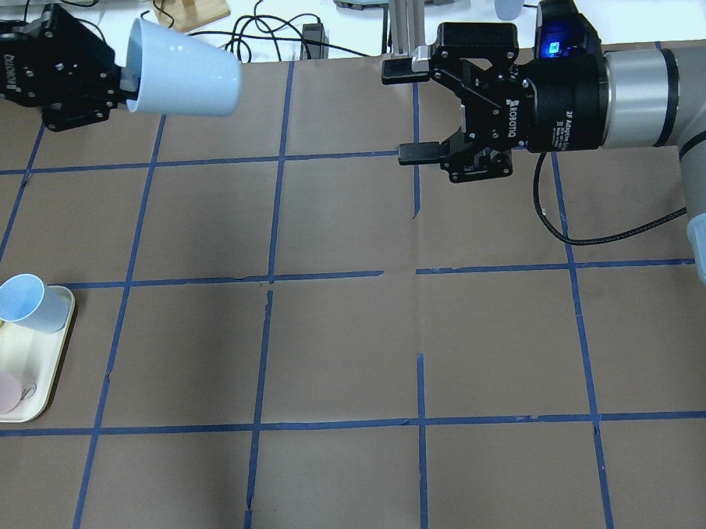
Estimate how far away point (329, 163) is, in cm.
98.4
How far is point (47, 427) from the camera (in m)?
0.809
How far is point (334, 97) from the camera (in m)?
1.044
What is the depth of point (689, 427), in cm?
76.7
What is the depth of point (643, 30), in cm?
117.5
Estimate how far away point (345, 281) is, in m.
0.880
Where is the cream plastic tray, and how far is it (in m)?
(29, 342), 0.866 m
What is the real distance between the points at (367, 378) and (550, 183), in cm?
45.7
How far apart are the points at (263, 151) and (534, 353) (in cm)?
60.1
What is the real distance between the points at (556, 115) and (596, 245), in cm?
51.1
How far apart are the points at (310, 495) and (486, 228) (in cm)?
49.1
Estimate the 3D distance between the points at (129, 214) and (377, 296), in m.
0.471
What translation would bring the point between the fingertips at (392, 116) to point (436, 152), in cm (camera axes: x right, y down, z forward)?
3.9, 2.4, 3.1
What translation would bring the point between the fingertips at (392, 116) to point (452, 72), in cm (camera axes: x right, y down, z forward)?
4.7, -1.7, -5.4
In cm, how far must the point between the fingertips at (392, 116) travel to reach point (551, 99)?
13.3
